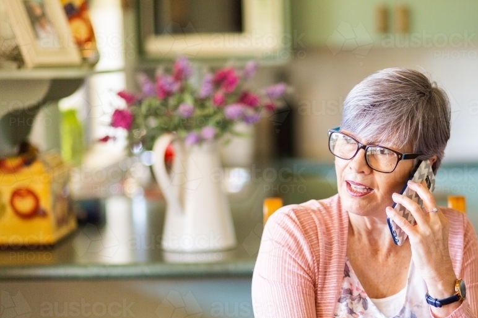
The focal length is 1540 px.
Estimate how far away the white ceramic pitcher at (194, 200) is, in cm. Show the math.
Edge pixels: (173, 134), (186, 252)
True size ≈ 21.9 cm
Apparent size = √((186 − 173)² + (252 − 134)²) = 119 px
Depth = focal length × true size ÷ apparent size = 1540 × 21.9 ÷ 119 = 283.4 cm
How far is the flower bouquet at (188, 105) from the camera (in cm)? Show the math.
Edge pixels: (112, 112), (286, 90)
True size ≈ 32.1 cm
Apparent size = √((286 − 112)² + (112 − 90)²) = 175 px
Depth = focal length × true size ÷ apparent size = 1540 × 32.1 ÷ 175 = 282.5 cm
